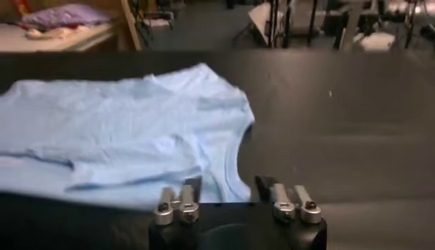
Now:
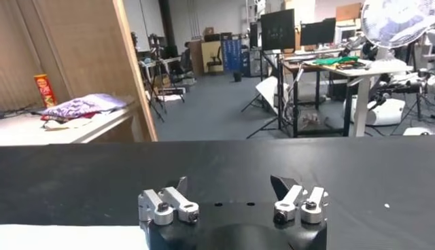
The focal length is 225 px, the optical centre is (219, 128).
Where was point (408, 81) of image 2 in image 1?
[397, 10]
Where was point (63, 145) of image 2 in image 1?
[53, 52]
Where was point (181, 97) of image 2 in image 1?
[169, 23]
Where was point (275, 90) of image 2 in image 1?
[267, 16]
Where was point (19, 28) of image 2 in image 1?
out of view
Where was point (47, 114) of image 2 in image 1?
[26, 22]
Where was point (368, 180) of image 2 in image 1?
[322, 79]
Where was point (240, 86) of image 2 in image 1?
[232, 13]
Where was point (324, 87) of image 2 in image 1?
[319, 20]
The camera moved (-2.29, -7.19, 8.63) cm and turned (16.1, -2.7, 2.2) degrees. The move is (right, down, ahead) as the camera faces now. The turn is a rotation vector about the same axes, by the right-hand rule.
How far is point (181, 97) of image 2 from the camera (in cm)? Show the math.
Same point in image 1: (169, 23)
Lens distortion: small
Without the rotation = (169, 23) rotated by (-16.1, 2.7, -2.2) degrees = (181, 95)
Parallax in y = 95 - 97 = -2 px, too small to triangulate
Estimated depth ~ 447.3 cm
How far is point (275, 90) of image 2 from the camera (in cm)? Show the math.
Same point in image 1: (267, 16)
Lens distortion: small
Without the rotation = (267, 16) rotated by (-16.1, 2.7, -2.2) degrees = (270, 84)
Parallax in y = 84 - 90 = -6 px, too small to triangulate
Estimated depth ~ 324.1 cm
